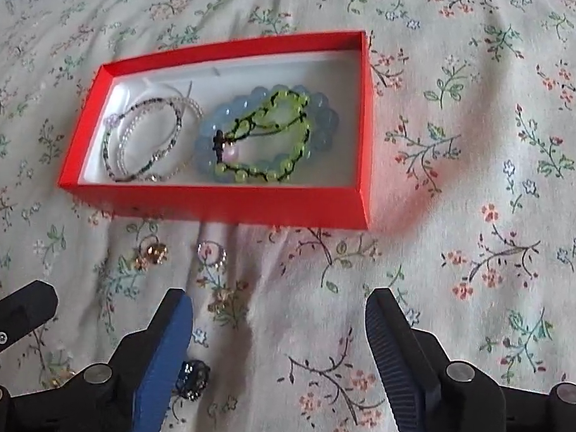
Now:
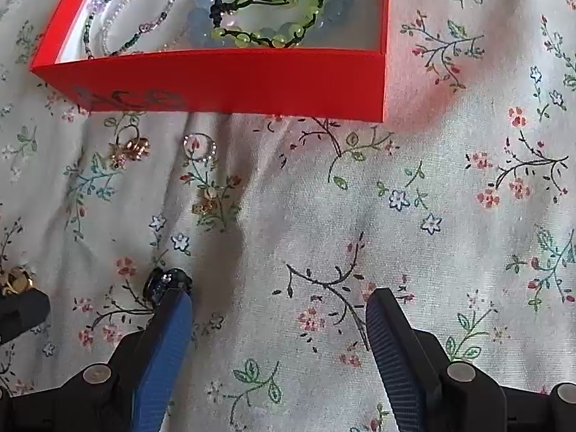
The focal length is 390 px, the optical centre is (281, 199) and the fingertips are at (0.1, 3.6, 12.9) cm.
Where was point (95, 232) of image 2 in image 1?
[124, 326]
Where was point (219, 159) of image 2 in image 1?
[229, 265]
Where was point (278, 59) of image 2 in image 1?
[272, 192]
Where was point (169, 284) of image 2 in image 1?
[191, 373]
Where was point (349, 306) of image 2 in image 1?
[341, 390]
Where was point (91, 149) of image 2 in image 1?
[116, 251]
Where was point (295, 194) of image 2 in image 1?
[294, 296]
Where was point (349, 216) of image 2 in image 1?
[339, 315]
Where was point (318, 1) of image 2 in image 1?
[304, 136]
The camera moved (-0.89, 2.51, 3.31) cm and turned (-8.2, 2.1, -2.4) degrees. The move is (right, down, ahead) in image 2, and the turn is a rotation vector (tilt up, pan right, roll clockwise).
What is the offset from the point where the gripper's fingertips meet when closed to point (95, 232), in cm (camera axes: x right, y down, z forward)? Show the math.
Match in image 1: (124, 326)
Lens distortion: too large to triangulate
Depth by eye: about 18.8 cm
Right of the camera: about -9.8 cm
Down from the camera: about 1.7 cm
From the fingertips = (right, down, depth) - fingertips = (-9.8, 1.7, 18.8) - (0.1, 3.6, 12.9) = (-9.9, -1.9, 5.9) cm
Between the fingers? no
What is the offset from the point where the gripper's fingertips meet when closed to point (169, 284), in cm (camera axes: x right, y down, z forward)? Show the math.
Match in image 1: (191, 373)
Lens distortion: too large to triangulate
Depth by eye: about 17.0 cm
Right of the camera: about -5.1 cm
Down from the camera: about 3.9 cm
From the fingertips = (right, down, depth) - fingertips = (-5.1, 3.9, 17.0) - (0.1, 3.6, 12.9) = (-5.2, 0.3, 4.1) cm
Between the fingers? no
